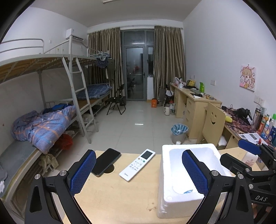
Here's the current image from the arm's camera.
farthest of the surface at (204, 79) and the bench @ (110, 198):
surface at (204, 79)
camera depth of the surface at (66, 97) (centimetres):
239
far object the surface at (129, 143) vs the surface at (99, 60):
surface at (99, 60)
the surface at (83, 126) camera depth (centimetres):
152
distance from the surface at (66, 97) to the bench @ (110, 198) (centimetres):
296
